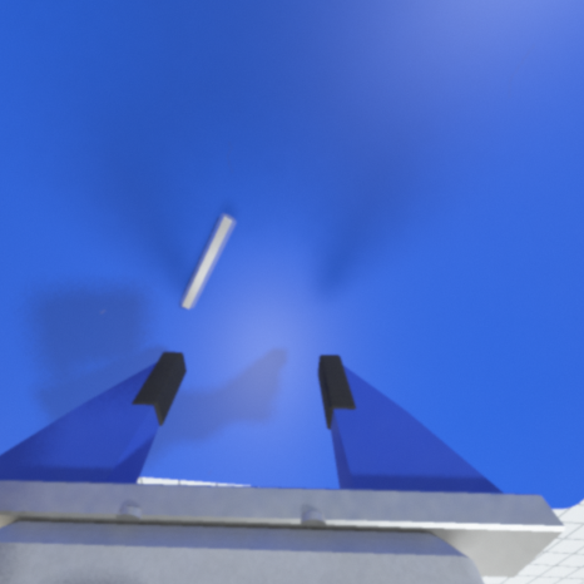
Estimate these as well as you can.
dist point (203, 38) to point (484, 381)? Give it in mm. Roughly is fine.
189 millimeters
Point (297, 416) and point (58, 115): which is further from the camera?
Point (297, 416)
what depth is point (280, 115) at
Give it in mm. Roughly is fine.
87 millimeters
